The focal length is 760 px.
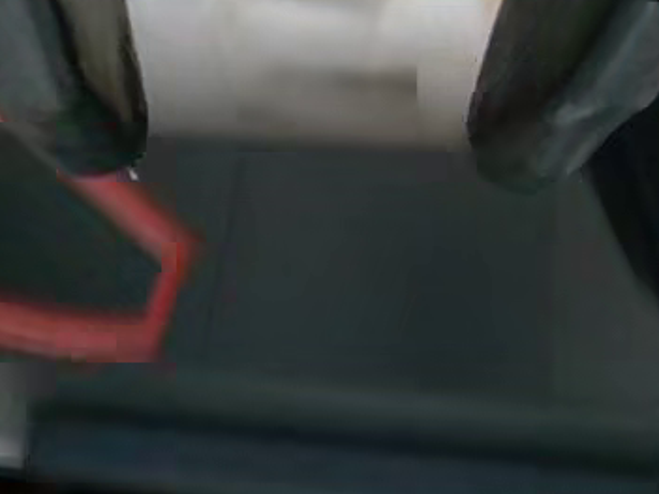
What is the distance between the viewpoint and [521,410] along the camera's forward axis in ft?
2.69

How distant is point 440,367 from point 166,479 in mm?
358

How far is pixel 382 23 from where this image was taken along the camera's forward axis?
879 millimetres

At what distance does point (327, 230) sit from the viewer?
2.829ft

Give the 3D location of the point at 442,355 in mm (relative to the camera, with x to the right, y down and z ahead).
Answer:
(119, 114, 819)

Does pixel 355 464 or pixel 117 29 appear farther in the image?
pixel 355 464

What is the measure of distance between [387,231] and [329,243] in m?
0.07

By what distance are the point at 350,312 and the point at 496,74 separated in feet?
2.42

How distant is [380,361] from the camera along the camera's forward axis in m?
0.82

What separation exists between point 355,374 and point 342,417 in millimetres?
72

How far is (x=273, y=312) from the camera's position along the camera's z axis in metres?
0.83

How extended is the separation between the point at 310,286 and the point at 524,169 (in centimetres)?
74.8

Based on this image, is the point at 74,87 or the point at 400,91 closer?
the point at 74,87

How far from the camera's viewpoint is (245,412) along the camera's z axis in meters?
0.86

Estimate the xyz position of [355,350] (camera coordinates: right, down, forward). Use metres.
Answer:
(0.027, 0.109, 0.821)

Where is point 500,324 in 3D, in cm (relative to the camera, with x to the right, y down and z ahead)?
(17.9, 8.0, 81.5)

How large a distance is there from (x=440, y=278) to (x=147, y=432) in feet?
1.32

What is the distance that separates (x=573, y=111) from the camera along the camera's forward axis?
0.07 metres

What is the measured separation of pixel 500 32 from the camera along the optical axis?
0.10 m

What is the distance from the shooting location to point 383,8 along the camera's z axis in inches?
34.23

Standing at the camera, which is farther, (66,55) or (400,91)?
(400,91)
